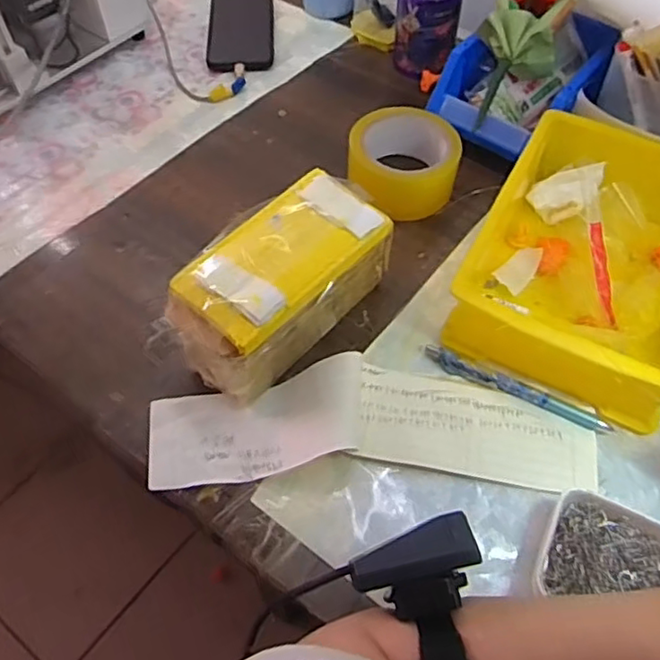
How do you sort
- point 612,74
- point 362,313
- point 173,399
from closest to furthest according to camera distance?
1. point 173,399
2. point 362,313
3. point 612,74

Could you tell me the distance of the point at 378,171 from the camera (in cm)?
55.5

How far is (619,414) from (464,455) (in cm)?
12.2

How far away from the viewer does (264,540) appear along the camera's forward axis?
41.5cm

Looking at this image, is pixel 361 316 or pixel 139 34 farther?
pixel 139 34

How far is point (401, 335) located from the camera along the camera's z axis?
0.506 meters

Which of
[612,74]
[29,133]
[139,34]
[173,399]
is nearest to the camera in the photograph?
[173,399]

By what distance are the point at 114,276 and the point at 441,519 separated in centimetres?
36.2

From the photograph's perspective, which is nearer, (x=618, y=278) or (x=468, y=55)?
(x=618, y=278)

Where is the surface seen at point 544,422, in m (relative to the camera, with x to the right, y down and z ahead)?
(0.157, 0.068, 0.461)

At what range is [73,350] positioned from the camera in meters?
0.510

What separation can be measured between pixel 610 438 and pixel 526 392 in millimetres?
65

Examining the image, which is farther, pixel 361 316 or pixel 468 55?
pixel 468 55

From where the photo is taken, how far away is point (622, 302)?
1.608 ft

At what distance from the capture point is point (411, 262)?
0.551m

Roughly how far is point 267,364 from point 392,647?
20.4 centimetres

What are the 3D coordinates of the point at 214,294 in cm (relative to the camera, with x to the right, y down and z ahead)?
(-7.7, -2.4, 42.0)

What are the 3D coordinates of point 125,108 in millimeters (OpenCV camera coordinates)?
(-220, -239, 678)

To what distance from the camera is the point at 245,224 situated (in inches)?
18.18

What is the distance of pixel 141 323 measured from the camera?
0.527m

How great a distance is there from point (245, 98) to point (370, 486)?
457 millimetres

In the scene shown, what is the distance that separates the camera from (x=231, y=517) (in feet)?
1.381

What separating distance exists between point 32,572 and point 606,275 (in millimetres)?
985
